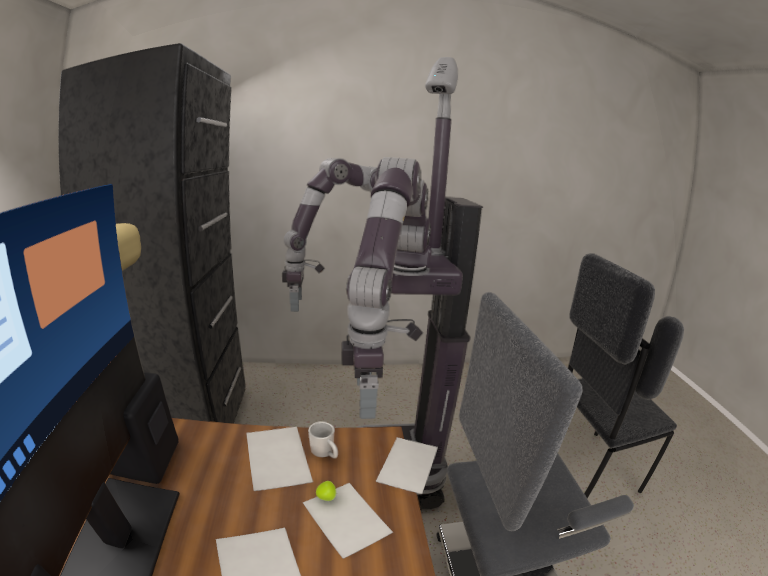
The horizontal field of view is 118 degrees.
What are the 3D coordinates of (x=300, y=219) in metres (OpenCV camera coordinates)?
(-0.272, -0.223, 1.180)

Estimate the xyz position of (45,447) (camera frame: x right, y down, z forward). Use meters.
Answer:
(-0.536, 0.253, 0.376)

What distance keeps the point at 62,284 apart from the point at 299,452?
715mm

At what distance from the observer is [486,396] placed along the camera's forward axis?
3.064 ft

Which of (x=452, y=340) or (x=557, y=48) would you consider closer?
(x=452, y=340)

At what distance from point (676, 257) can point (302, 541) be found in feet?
12.20

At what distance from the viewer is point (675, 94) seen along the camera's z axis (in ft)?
7.26

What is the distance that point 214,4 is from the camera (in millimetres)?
1738

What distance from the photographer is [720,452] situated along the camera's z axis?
1.64 m

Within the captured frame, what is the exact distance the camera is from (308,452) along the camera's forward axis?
92.6cm

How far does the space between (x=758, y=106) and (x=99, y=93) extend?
4.18 meters

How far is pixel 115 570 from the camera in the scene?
463 mm

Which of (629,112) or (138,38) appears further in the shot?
(629,112)

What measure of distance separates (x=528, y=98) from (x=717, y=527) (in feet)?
9.57

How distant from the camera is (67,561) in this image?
43.0 centimetres

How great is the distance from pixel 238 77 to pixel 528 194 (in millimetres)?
2090

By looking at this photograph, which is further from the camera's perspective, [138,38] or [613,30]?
[613,30]

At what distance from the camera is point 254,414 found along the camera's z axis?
82.65 inches

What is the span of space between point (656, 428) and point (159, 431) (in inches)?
76.25

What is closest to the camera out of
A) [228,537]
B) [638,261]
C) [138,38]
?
[228,537]

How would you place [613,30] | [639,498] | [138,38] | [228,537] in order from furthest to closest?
1. [613,30]
2. [138,38]
3. [639,498]
4. [228,537]

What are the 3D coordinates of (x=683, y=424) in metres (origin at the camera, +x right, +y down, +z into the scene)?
(2.206, 1.005, 1.986)

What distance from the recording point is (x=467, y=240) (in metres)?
1.17
